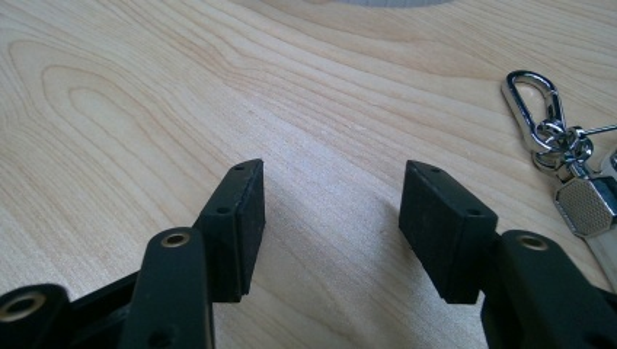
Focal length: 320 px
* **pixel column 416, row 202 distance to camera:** 8.5 cm
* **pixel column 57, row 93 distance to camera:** 13.8 cm
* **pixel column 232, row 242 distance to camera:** 6.7 cm
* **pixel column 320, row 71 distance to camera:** 14.5 cm
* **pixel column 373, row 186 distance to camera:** 11.6 cm
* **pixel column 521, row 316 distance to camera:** 5.2 cm
